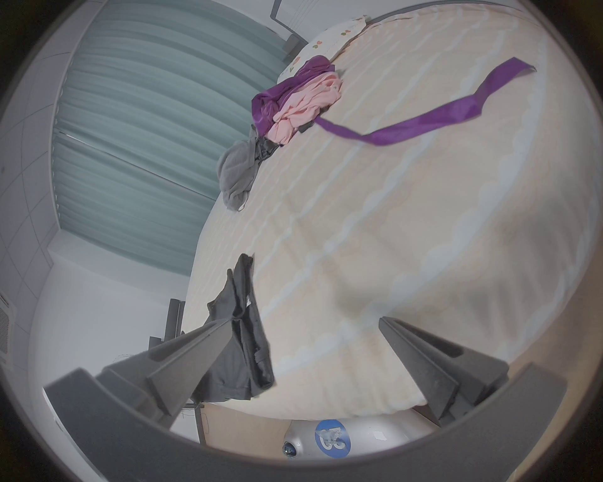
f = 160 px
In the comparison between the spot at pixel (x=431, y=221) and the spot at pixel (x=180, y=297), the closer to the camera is the spot at pixel (x=431, y=221).
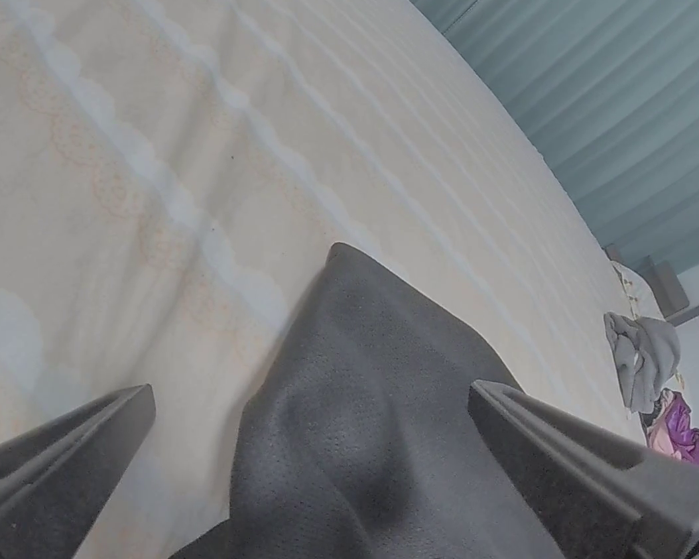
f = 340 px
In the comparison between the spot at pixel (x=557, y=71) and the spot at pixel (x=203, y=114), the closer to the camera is the spot at pixel (x=203, y=114).
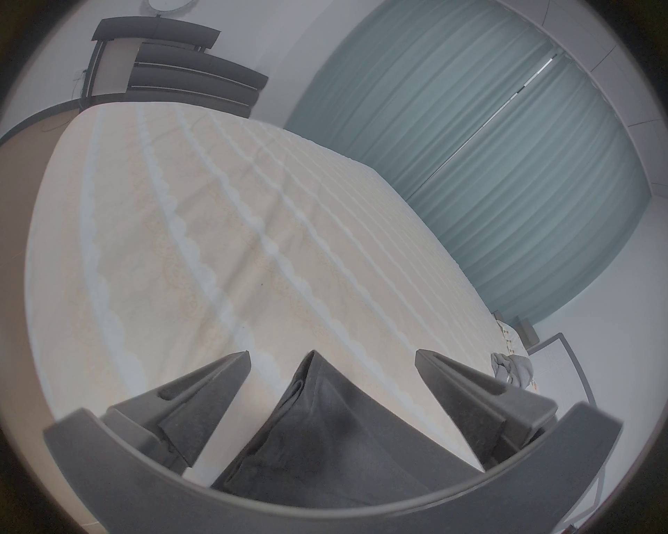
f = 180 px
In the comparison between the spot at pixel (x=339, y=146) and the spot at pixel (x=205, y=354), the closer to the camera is the spot at pixel (x=205, y=354).
